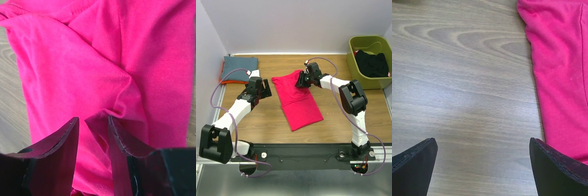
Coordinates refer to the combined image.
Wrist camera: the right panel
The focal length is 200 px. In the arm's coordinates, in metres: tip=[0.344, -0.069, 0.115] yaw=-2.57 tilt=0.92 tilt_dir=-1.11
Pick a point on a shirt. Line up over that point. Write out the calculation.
Shirt: at (579, 73)
Where the gripper would land: (474, 135)
Gap right in the image ~ 0.134 m
Gap up in the image ~ 0.079 m
Image right, in the arm's axes = (cos(yaw), sin(yaw)) = (cos(-2.57), sin(-2.57)) = (-0.841, -0.541)
Image up, in the arm's axes = (-sin(yaw), cos(yaw)) = (0.541, -0.841)
Move = gap right * image right + gap up * image up = 0.134 * (-0.841, -0.541) + 0.079 * (0.541, -0.841) = (-0.070, -0.139) m
Goal = tip + move = (0.344, -0.069) + (-0.070, -0.139) = (0.274, -0.208) m
Length of the move = sqrt((-0.070)**2 + (-0.139)**2) = 0.156 m
Lined up before moving (within 0.02 m)? 0.156 >= 0.02, so no
